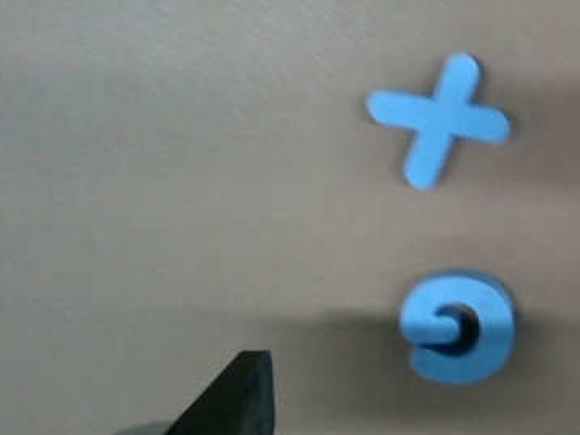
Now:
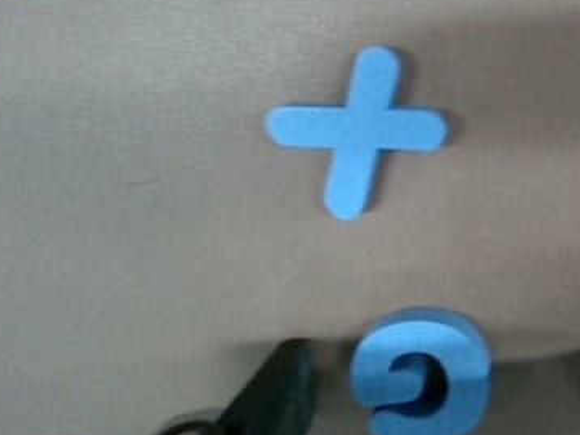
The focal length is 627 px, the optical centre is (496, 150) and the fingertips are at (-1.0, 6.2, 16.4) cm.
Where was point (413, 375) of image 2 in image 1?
[452, 322]
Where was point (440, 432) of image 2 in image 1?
[467, 371]
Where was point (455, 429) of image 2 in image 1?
[480, 370]
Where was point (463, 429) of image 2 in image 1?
[487, 371]
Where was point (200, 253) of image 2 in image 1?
[291, 202]
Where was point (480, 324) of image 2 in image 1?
[512, 290]
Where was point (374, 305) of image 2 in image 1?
[428, 262]
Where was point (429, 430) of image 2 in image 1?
[458, 369]
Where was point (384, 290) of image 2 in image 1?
[437, 251]
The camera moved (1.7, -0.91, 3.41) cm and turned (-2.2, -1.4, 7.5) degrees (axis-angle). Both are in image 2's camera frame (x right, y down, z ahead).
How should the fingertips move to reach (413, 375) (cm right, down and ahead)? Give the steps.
Same point in image 1: (452, 322)
Lens distortion: small
Corrected for the turn = (452, 322) rotated by (2.2, 1.4, -7.5) degrees = (489, 299)
Shift in x = 489 - 413 = 76 px
Pixels from centre = 489 - 496 = -7 px
Depth = (focal length · move right - pixels from centre · move ahead) / shift = (627 · 1.7 - (-7) · 3.41) / 76 = (1065.9 - (-23.87)) / 76 = 1089.77 / 76 = 14.3 cm
Right of the camera = (x - centre x) · depth / focal length = (413 - 496) · 14.3 / 627 = -1.9 cm
Down from the camera = (y - centre y) · depth / focal length = (375 - 150) · 14.3 / 627 = 5.1 cm
From the fingertips = (right, down, depth) - fingertips = (-1.9, 5.1, 14.3) - (-1.0, 6.2, 16.4) = (-0.9, -1.1, -2.1) cm
Would closing now pinch that exact spot? maybe
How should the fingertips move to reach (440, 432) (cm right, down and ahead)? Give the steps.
Same point in image 1: (467, 371)
Lens distortion: small
Corrected for the turn = (467, 371) rotated by (2.2, 1.4, -7.5) degrees = (510, 345)
Shift in y = 345 - 432 = -87 px
Pixels from centre = 345 - 150 = 195 px
Depth = (focal length · move down - pixels from centre · move ahead) / shift = (627 · (-0.91) - 195 · 3.41) / (-87) = (-570.57 - 664.95) / (-87) = -1235.52 / (-87) = 14.2 cm
Right of the camera = (x - centre x) · depth / focal length = (440 - 496) · 14.2 / 627 = -1.3 cm
Down from the camera = (y - centre y) · depth / focal length = (432 - 150) · 14.2 / 627 = 6.4 cm
From the fingertips = (right, down, depth) - fingertips = (-1.3, 6.4, 14.2) - (-1.0, 6.2, 16.4) = (-0.3, 0.2, -2.2) cm
Would closing now pinch that exact spot? yes
